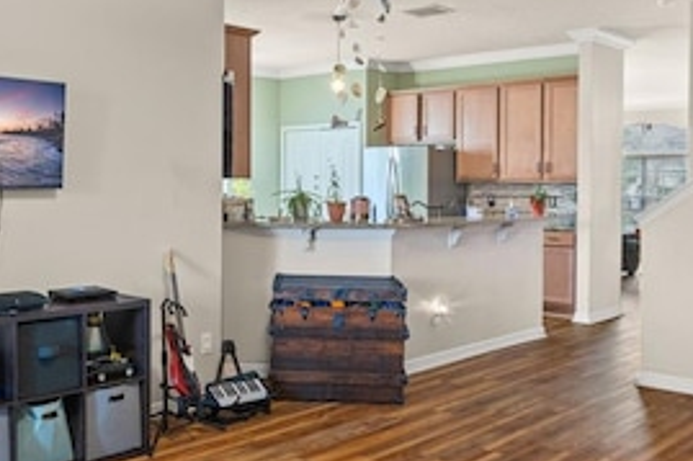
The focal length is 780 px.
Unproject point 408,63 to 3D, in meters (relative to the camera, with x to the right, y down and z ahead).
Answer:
(0.67, -2.00, 9.49)

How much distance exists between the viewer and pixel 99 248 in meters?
3.96

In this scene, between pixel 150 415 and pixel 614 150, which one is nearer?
pixel 150 415

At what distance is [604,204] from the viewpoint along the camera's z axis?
8.18 metres

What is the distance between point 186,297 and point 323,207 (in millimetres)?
2170

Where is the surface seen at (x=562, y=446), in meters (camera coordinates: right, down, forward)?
(1.06, 1.10, 4.30)

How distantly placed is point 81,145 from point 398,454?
7.31 feet

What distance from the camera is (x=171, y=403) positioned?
4.36 meters

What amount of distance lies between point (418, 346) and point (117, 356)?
262cm

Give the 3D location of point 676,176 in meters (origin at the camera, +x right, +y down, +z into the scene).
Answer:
(5.20, -0.91, 13.90)

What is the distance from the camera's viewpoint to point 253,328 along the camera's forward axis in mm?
5112

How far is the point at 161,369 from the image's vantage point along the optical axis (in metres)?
4.29

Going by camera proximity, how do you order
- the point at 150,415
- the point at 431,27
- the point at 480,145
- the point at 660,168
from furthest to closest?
1. the point at 660,168
2. the point at 480,145
3. the point at 431,27
4. the point at 150,415

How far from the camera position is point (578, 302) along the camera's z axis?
8.18 metres

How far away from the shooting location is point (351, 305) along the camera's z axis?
4931mm

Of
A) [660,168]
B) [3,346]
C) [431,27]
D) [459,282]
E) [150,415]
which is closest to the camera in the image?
[3,346]

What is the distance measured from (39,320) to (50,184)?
2.44 ft

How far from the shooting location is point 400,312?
493 centimetres

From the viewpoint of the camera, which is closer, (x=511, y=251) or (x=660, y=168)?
(x=511, y=251)

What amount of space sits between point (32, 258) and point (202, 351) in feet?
4.20

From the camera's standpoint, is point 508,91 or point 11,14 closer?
point 11,14

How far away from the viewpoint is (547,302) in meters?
8.60

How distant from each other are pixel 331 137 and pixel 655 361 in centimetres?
488
